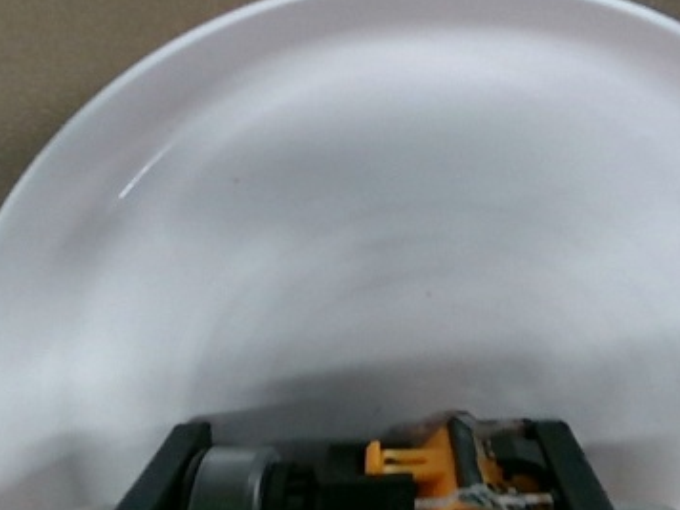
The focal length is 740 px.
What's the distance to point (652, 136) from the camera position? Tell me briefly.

The camera is 5.1 inches from point (652, 136).

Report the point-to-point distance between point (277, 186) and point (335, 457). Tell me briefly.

2.1 inches or so.

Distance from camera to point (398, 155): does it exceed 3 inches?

Yes

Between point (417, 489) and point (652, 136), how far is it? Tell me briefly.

Around 3.1 inches, point to point.

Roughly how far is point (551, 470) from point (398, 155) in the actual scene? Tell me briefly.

About 2.5 inches apart.

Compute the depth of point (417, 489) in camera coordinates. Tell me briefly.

Maybe 5.5 inches.

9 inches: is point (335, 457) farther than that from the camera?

No

